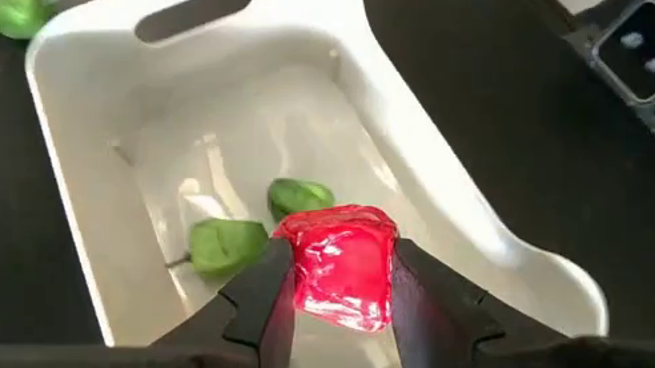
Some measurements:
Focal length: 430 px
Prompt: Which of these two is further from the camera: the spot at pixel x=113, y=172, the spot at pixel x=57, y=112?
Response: spot at pixel x=113, y=172

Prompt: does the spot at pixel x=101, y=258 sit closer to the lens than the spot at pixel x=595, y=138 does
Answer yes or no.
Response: yes

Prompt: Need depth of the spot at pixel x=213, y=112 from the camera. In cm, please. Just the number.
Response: 23.6

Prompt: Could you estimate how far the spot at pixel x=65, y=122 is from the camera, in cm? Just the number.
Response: 15.8

